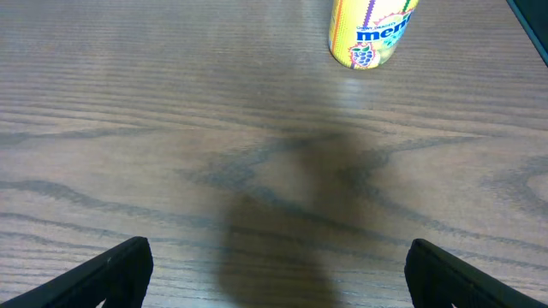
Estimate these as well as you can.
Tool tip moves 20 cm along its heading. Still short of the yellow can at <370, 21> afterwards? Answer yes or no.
No.
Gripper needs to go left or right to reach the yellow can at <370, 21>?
Right.
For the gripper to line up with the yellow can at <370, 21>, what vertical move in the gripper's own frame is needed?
7.0 cm up.
